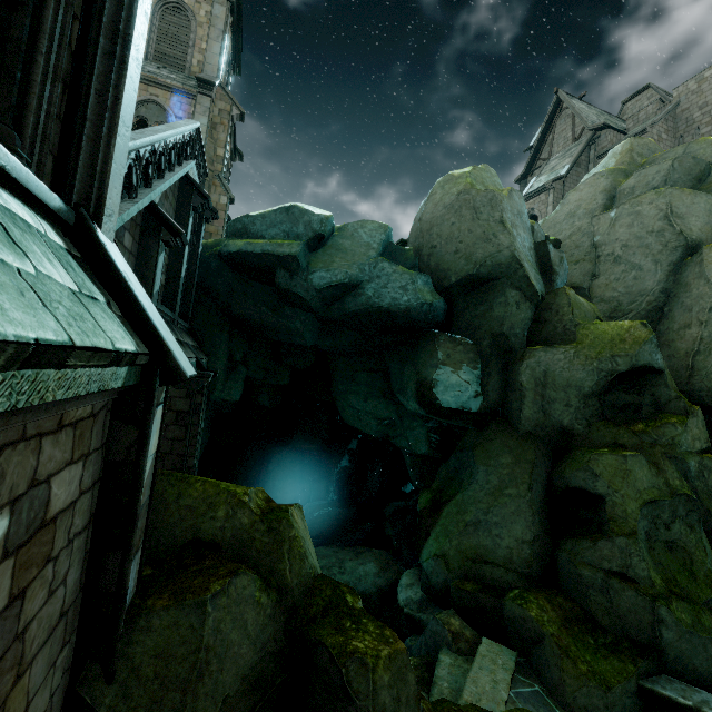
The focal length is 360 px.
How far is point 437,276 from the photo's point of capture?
13133 mm

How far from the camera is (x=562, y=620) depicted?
340 inches

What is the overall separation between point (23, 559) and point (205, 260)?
46.6 ft

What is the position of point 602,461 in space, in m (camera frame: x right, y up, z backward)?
(6.78, -2.89, -9.79)

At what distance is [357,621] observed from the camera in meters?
4.77

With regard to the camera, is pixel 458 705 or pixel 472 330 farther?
pixel 472 330

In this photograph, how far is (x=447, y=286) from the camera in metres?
12.8

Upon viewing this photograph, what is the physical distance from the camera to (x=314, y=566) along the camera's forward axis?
5367mm

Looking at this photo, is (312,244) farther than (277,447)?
No

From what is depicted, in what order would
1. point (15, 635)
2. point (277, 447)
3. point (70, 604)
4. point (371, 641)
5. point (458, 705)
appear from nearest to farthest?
point (15, 635), point (70, 604), point (371, 641), point (458, 705), point (277, 447)

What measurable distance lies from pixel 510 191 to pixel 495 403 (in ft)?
25.3

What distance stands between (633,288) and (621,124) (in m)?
28.9

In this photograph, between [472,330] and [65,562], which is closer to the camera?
[65,562]

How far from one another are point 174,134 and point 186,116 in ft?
38.5

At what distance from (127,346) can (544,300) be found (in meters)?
13.8

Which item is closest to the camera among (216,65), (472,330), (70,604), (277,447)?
(70,604)

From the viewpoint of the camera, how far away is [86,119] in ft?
10.9

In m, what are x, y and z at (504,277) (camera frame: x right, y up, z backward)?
(4.97, 2.63, -11.92)

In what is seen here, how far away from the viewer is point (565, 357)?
1148cm

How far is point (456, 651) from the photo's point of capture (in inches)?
340

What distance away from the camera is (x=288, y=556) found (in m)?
4.97

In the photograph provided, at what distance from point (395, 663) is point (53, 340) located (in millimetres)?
4875

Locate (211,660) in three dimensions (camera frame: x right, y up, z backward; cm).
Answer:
(-152, -321, -375)
